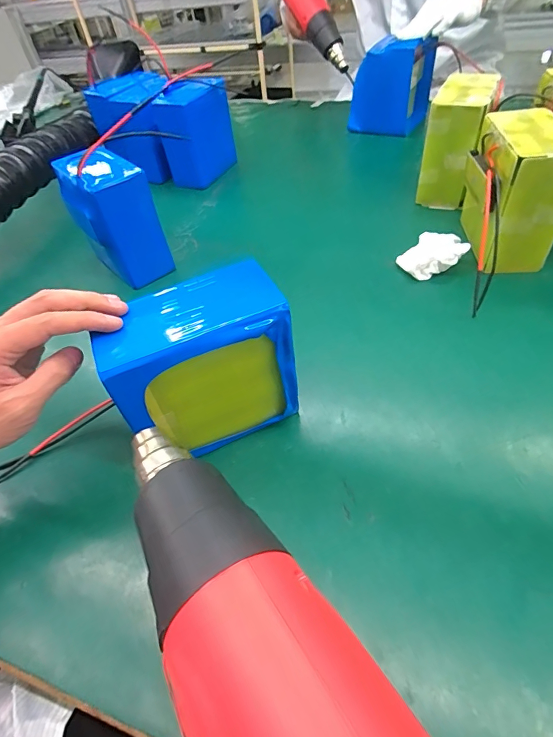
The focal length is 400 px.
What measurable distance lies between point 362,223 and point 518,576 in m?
0.51

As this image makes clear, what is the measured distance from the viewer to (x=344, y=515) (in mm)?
327

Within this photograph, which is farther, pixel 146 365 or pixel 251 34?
pixel 251 34

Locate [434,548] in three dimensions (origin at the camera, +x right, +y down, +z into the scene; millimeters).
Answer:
(122, 139, 306)

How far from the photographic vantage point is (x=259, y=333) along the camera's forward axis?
0.30m

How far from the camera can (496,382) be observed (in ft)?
1.36

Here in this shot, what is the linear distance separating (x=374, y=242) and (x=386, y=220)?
0.242 ft

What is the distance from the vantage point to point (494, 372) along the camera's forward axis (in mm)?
420

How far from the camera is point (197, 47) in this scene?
2.24 meters

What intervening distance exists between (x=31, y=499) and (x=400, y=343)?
40.7cm

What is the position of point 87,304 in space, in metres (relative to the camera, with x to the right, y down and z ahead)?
(-0.138, -0.047, 0.289)

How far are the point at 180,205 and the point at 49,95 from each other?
81.2 cm

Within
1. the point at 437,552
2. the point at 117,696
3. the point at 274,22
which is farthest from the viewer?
the point at 274,22

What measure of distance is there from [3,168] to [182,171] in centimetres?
28.9

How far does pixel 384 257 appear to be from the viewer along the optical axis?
1.845ft

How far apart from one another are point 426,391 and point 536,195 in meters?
0.25

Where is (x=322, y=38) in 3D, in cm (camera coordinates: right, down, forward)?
(10.2, -72.7, 87.6)

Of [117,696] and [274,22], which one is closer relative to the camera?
[117,696]

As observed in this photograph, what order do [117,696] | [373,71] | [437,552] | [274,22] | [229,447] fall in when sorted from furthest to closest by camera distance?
[274,22], [373,71], [229,447], [437,552], [117,696]

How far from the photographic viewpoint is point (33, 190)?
2.290 ft

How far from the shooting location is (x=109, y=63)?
0.90 metres

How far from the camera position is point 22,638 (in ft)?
0.96

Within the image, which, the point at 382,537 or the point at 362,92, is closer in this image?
the point at 382,537
